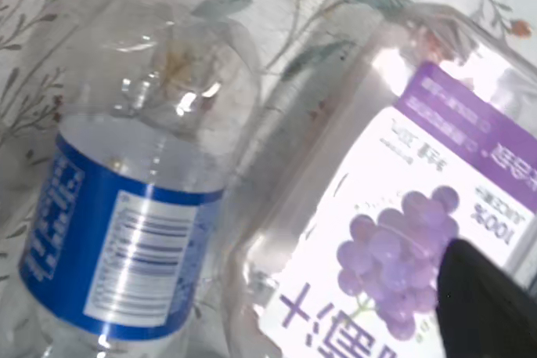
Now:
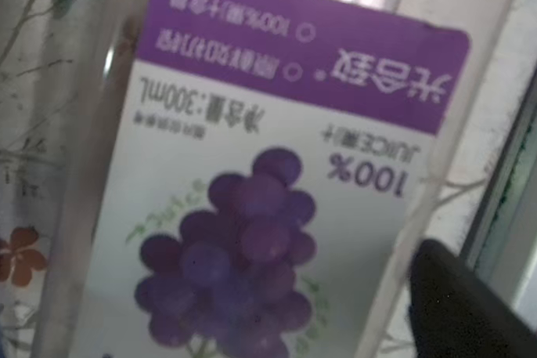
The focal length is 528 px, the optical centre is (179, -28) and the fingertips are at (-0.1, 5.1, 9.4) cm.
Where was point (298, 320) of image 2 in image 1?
[427, 307]
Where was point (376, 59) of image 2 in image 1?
[515, 157]
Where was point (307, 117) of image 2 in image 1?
[470, 175]
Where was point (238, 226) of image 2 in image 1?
[412, 227]
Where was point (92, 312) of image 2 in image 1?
[307, 252]
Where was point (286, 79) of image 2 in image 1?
[466, 148]
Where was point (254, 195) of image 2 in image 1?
[427, 211]
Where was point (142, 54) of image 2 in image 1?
[396, 105]
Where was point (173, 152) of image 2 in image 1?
[392, 167]
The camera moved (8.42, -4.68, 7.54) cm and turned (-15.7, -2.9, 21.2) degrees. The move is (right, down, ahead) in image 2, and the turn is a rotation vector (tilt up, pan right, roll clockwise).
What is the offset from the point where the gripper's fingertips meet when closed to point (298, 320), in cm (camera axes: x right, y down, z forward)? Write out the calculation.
In image 1: (427, 307)
Lens distortion: small
Corrected for the turn = (427, 307) rotated by (15.7, 2.9, -21.2) degrees = (506, 36)
Shift in y = 36 - 320 = -284 px
Pixels from centre = 36 - (-28) = 64 px
Depth = (focal length × move down - pixels from centre × move ahead) / shift = (528 × (-4.68) - 64 × 7.54) / (-284) = (-2471.04 - 482.56) / (-284) = -2953.6 / (-284) = 10.4 cm
Right of the camera ≈ 2.4 cm
Down from the camera ≈ 6.4 cm
From the fingertips = (right, down, depth) - fingertips = (2.4, 6.4, 10.4) - (-0.1, 5.1, 9.4) = (2.5, 1.3, 1.0) cm
Between the fingers? maybe
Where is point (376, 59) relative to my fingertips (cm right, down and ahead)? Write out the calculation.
In image 1: (515, 157)
Lens distortion: small
Corrected for the turn = (515, 157) rotated by (15.7, 2.9, -21.2) degrees = (563, -125)
Shift in x = 563 - 376 = 187 px
Pixels from centre = 563 - 179 = 384 px
Depth = (focal length × move right - pixels from centre × move ahead) / shift = (528 × 8.42 - 384 × 7.54) / 187 = (4445.76 - 2895.36) / 187 = 1550.4 / 187 = 8.3 cm
Right of the camera = (x - centre x) × depth / focal length = (376 - 179) × 8.3 / 528 = 3.1 cm
Down from the camera = (y - centre y) × depth / focal length = (59 - (-28)) × 8.3 / 528 = 1.4 cm
From the fingertips = (right, down, depth) - fingertips = (3.1, 1.4, 8.3) - (-0.1, 5.1, 9.4) = (3.2, -3.7, -1.1) cm
Between the fingers? no
